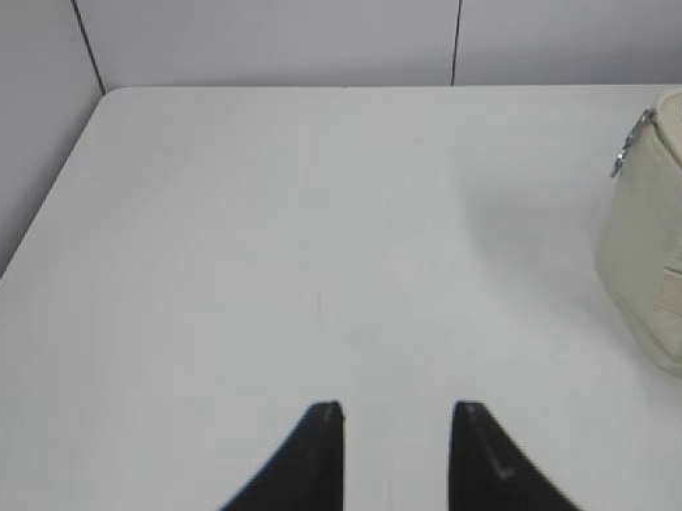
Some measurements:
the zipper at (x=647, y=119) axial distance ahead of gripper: 12.4 inches
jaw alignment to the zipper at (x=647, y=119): Right 6.4 inches, up 0.6 inches
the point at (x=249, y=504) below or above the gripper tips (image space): Below
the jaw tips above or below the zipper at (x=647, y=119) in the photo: Below
